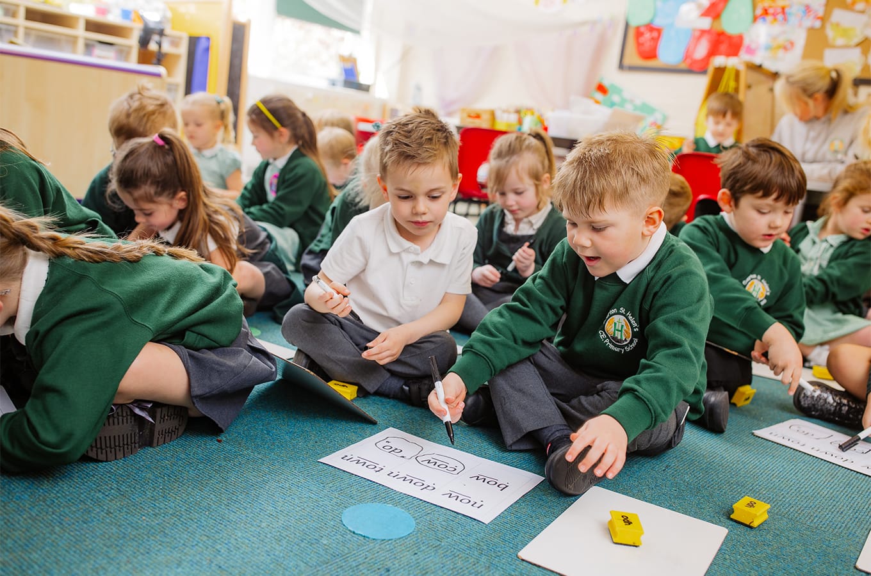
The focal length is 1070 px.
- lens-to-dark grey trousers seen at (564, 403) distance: 1.86 m
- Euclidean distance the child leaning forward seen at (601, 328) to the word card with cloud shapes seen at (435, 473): 0.40 m
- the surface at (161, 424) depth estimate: 1.66 m
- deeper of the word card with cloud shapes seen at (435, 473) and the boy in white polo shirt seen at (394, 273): the boy in white polo shirt
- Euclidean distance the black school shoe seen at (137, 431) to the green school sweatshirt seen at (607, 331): 0.78 m
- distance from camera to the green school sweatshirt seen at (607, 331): 1.81 m
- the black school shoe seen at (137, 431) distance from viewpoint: 1.63 m
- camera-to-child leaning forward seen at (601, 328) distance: 1.82 m
